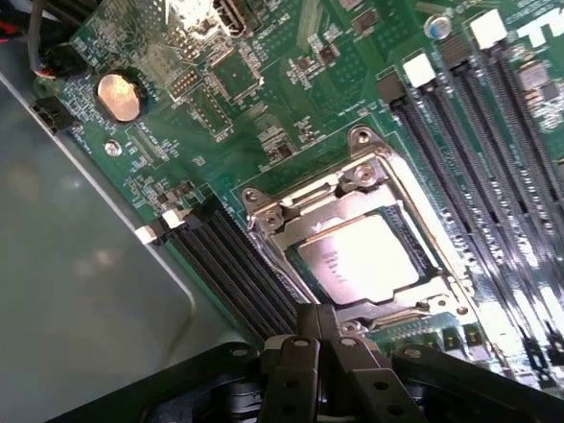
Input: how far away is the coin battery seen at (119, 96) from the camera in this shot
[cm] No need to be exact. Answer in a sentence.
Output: It's 16cm away.
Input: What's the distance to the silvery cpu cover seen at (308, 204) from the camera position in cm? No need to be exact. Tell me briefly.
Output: Looks like 16cm.
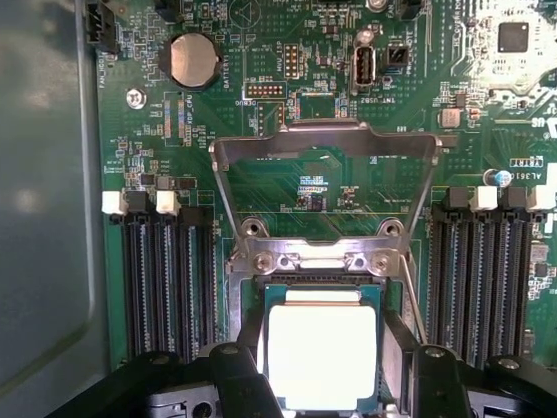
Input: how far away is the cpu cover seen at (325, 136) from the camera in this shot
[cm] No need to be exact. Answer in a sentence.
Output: It's 10cm away.
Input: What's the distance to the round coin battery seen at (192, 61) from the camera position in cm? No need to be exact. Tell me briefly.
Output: Looks like 15cm.
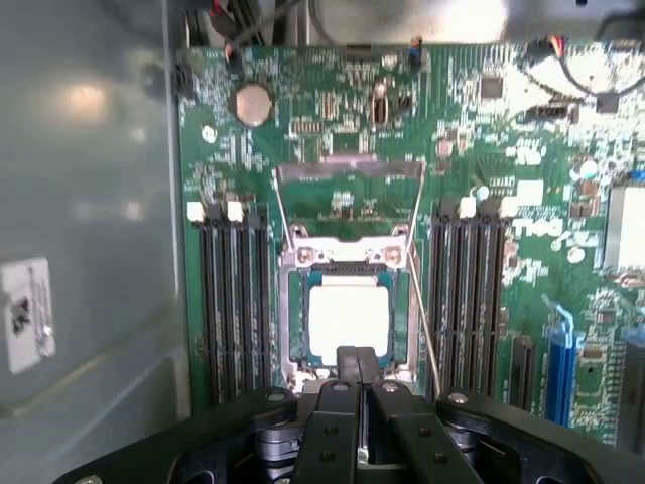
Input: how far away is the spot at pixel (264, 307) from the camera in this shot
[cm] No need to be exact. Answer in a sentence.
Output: It's 22cm away.
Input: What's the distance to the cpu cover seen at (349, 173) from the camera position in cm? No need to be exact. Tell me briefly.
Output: Looks like 21cm.
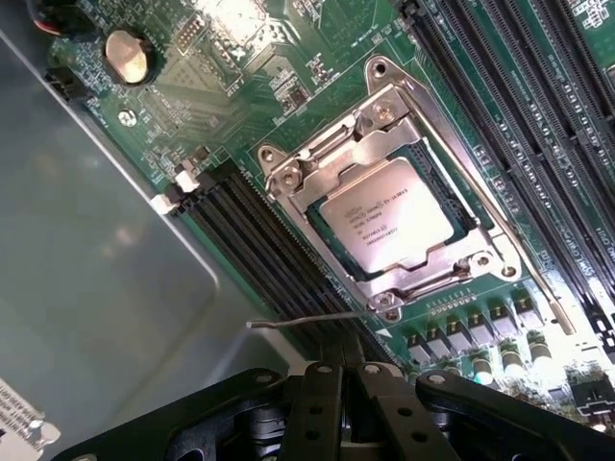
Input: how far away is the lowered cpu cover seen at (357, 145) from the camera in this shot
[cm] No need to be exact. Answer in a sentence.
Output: It's 14cm away.
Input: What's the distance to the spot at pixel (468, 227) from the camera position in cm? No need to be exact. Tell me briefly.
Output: Looks like 14cm.
